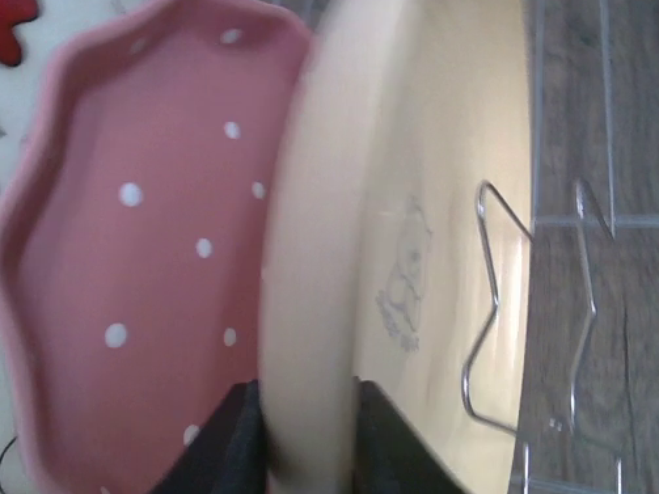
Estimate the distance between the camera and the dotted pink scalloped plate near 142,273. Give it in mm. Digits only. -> 151
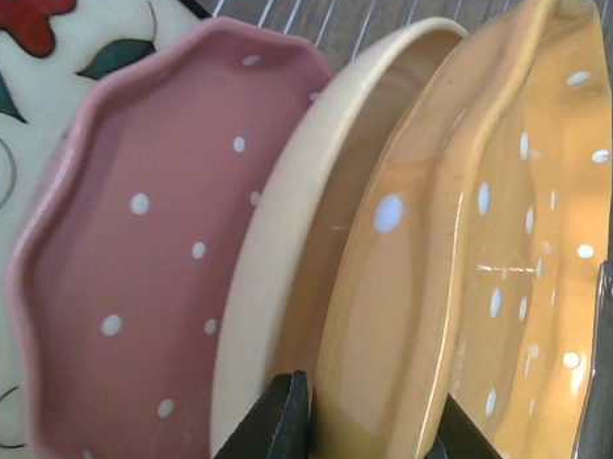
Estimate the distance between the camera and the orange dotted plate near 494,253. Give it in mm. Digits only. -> 150
